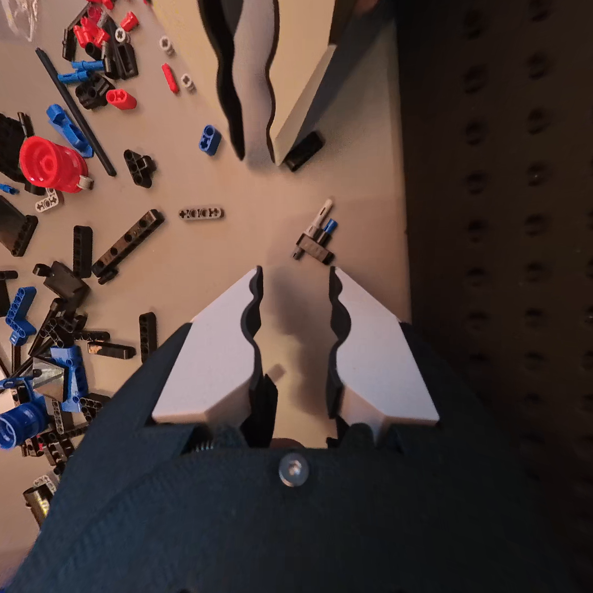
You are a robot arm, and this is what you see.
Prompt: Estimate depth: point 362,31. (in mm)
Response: Approx. 132 millimetres

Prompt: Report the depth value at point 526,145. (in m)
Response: Approx. 0.109 metres

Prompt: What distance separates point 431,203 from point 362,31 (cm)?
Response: Approx. 10.0 centimetres

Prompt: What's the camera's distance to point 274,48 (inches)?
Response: Approx. 3.6 inches

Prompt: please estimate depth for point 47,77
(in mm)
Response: Approx. 174 millimetres

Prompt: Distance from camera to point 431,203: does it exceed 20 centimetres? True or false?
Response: False

